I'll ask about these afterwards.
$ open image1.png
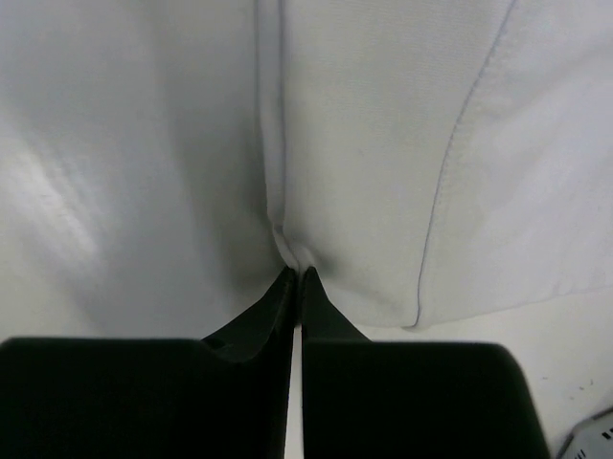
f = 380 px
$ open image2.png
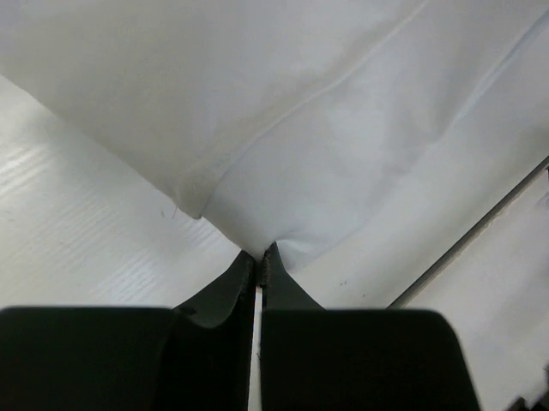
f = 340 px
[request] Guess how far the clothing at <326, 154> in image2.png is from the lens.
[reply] Estimated at 30.2 cm.
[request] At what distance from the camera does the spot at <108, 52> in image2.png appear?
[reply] Maybe 20.8 cm.
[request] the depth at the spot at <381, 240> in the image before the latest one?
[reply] Roughly 16.0 cm from the viewpoint.
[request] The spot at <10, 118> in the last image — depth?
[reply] It's roughly 19.8 cm from the lens.
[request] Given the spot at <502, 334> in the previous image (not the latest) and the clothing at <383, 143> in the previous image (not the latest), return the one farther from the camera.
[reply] The spot at <502, 334> in the previous image (not the latest) is more distant.
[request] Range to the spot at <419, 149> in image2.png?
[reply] Approximately 35.5 cm.
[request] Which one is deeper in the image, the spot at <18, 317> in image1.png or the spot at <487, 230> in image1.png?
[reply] The more distant is the spot at <487, 230> in image1.png.
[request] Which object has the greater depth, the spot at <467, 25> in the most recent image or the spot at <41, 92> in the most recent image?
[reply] I think the spot at <467, 25> in the most recent image.
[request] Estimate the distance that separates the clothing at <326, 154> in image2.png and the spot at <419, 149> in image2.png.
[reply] approx 12.1 cm
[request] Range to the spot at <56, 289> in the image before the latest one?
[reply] 12.2 cm or so.
